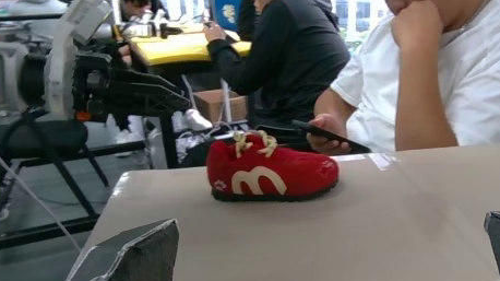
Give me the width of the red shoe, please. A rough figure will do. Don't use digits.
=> Eight centimetres
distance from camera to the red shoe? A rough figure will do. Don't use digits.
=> Forty-nine centimetres
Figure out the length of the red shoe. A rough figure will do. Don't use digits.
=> Sixteen centimetres
